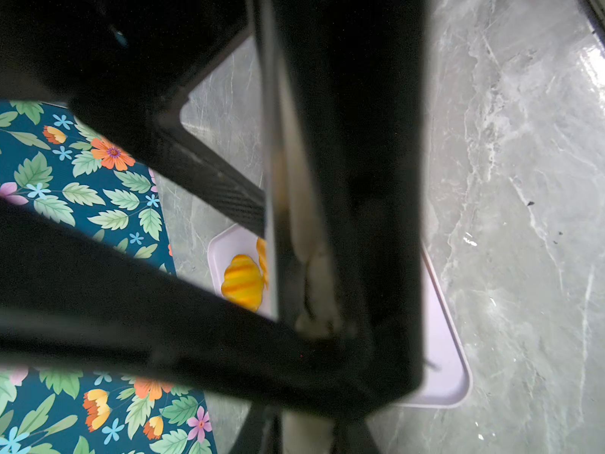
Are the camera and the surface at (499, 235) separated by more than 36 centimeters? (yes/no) no
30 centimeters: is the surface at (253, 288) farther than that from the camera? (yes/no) yes
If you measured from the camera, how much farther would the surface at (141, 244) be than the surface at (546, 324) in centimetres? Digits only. 39.4
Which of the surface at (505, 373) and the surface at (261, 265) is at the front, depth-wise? surface at (505, 373)
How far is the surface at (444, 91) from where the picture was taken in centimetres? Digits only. 24.3
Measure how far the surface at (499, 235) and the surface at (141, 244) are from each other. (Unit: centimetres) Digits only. 66.9
